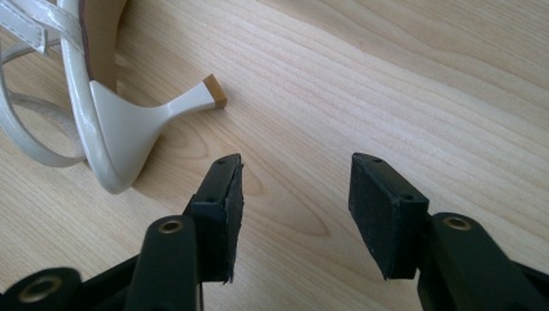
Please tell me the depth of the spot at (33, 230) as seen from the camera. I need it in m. 0.151m.
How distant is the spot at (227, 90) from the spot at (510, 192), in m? 0.160m.
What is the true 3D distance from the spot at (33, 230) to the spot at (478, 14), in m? 0.280m.
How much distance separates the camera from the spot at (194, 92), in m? 0.143m.
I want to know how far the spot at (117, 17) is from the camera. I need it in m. 0.148m.
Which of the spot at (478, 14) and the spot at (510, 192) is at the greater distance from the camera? The spot at (478, 14).
